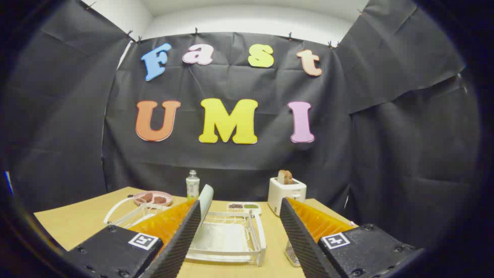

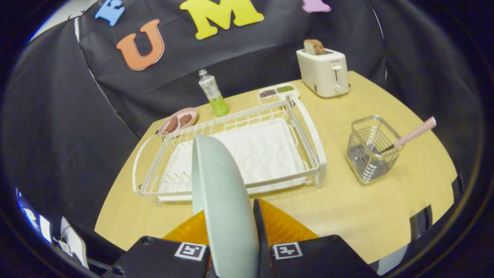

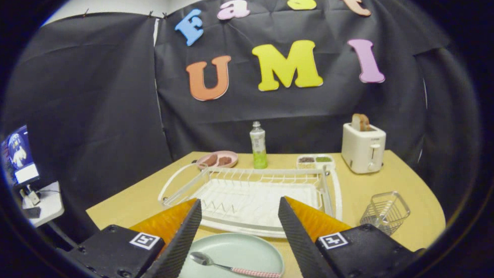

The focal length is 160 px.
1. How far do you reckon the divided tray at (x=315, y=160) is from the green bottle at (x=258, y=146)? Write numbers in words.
Twenty-six centimetres.
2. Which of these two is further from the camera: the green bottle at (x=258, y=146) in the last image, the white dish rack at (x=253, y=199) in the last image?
The green bottle.
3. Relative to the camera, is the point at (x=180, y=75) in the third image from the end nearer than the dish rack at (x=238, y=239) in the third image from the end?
No.
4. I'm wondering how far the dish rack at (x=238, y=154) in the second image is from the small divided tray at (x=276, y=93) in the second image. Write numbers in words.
Thirty-six centimetres.
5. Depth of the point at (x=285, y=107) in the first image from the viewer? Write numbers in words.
One hundred one centimetres.
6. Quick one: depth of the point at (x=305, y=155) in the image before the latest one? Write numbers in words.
Thirty-five centimetres.
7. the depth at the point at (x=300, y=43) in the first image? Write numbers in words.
One hundred eight centimetres.
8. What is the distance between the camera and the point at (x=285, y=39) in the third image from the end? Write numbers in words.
One hundred eight centimetres.
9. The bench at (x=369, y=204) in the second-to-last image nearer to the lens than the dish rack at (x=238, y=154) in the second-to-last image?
Yes.
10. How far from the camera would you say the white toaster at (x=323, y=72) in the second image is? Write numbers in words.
Forty-three centimetres.
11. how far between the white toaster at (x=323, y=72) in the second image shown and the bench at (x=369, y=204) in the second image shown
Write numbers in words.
Forty-four centimetres.
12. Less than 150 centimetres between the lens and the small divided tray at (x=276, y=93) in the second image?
Yes.
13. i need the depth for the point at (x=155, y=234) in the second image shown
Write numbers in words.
Twenty-seven centimetres.
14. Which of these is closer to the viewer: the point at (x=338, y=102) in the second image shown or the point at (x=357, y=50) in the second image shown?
The point at (x=338, y=102) in the second image shown.
